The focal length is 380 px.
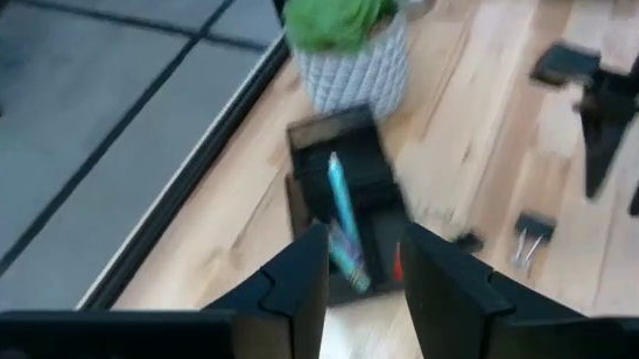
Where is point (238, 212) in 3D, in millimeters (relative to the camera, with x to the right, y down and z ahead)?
(-98, 40, 461)

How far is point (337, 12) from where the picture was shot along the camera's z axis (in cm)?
36.9

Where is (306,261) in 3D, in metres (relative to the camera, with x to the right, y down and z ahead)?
(-0.003, 0.017, 0.079)

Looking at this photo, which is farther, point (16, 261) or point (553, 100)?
point (16, 261)

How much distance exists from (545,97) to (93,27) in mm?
2936

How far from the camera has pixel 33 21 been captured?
281.6cm

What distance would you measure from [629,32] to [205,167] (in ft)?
1.869

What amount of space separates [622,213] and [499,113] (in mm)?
164

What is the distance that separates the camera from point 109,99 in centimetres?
212.0

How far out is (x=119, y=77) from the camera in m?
2.207

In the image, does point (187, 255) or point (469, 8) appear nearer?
point (187, 255)

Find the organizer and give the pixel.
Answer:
[342,190]

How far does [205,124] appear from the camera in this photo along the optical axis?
6.024 ft

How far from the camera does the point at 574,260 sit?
341mm

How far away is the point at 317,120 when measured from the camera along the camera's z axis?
0.443m

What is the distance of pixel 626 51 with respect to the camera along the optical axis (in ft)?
1.448

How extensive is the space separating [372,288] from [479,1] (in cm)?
45.6

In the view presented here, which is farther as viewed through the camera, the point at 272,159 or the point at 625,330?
the point at 272,159
